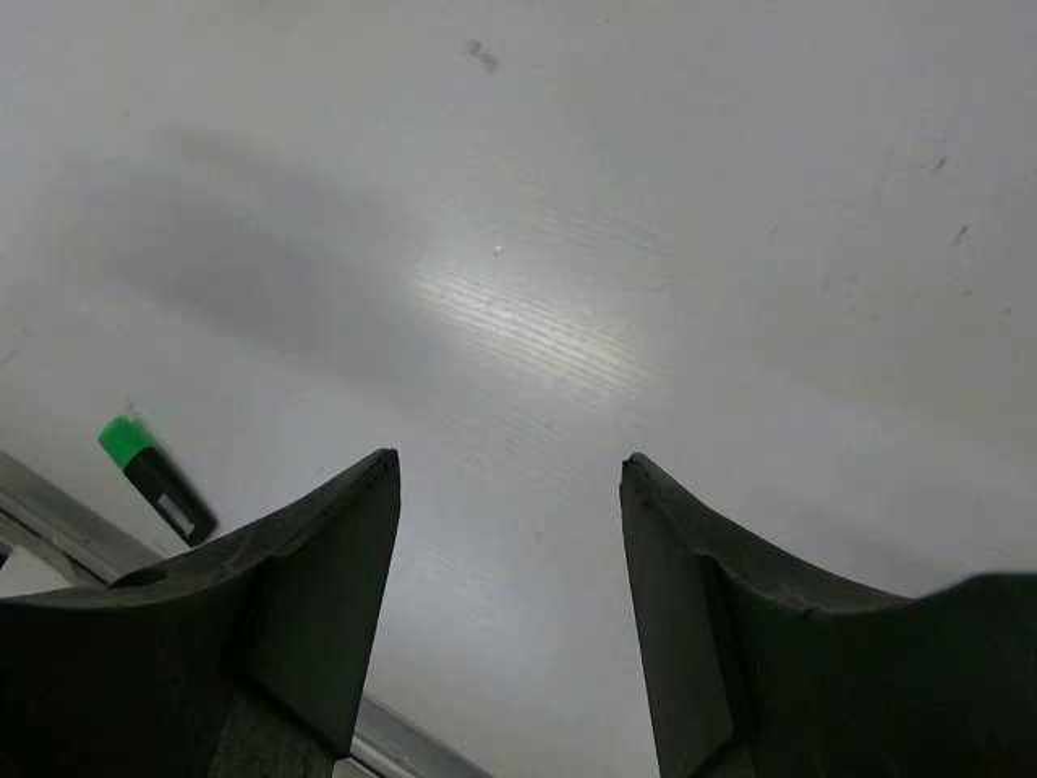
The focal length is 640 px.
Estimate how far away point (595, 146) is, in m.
0.365
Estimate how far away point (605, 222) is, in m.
0.361
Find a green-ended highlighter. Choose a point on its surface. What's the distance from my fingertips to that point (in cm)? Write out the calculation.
Where the fingertips would meet: at (507, 466), depth: about 14.9 cm
Green-ended highlighter: at (123, 438), depth: about 43.1 cm
Ahead = object depth - fingertip depth = 43.1 - 14.9 = 28.2 cm
Right of the fingertips: about -27.4 cm
Down from the fingertips: about 1.8 cm
Distance = sqrt(ahead^2 + right^2 + down^2) = sqrt(28.2^2 + (-27.4)^2 + 1.8^2) = 39.4 cm
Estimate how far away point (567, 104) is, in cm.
37.1
